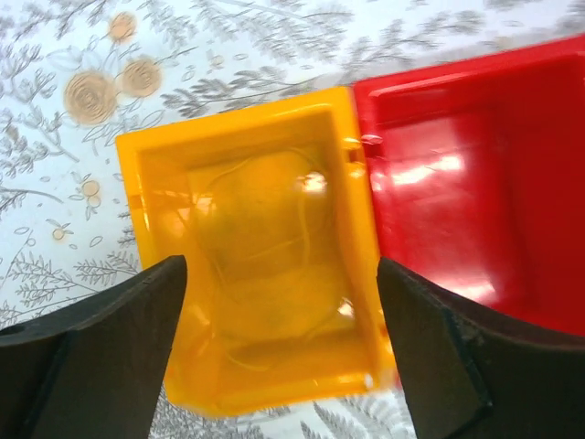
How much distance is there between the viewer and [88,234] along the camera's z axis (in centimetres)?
26.3

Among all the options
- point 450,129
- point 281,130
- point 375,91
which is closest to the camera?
point 375,91

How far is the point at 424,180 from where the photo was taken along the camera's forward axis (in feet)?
0.81

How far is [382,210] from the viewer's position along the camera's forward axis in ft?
0.57

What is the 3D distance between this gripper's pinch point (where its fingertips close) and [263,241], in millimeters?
106

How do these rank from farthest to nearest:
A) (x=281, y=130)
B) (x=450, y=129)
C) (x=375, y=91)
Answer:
(x=450, y=129)
(x=281, y=130)
(x=375, y=91)

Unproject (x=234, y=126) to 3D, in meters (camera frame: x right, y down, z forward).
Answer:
(-0.025, -0.047, 0.176)

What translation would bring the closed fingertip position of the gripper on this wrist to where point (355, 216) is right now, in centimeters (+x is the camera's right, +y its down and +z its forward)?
(3.5, -2.1, 2.5)

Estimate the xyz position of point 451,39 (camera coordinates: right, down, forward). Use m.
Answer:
(0.114, -0.126, 0.244)

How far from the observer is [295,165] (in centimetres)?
25.1

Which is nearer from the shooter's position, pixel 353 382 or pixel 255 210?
pixel 353 382

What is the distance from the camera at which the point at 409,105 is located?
198 mm

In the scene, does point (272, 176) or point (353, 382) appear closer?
point (353, 382)

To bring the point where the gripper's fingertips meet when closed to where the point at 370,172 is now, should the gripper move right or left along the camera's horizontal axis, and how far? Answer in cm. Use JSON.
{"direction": "right", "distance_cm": 4.2}

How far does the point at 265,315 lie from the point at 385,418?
11.4 centimetres

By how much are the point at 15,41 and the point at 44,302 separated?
0.19 metres

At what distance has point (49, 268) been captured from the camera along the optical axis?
266mm

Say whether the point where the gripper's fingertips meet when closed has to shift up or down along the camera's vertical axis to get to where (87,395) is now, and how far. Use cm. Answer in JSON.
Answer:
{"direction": "down", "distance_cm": 1.9}

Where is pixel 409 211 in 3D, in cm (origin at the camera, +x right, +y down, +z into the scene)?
(8.6, -0.8, 24.8)

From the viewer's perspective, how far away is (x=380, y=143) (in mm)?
172

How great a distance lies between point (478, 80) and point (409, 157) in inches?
3.12

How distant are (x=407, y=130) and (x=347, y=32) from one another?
0.261 ft

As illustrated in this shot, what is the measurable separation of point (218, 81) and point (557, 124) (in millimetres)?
208

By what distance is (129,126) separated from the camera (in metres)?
0.26

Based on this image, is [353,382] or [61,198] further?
[61,198]

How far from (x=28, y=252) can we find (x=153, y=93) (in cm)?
15.2

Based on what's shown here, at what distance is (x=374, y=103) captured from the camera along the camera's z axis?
173 mm
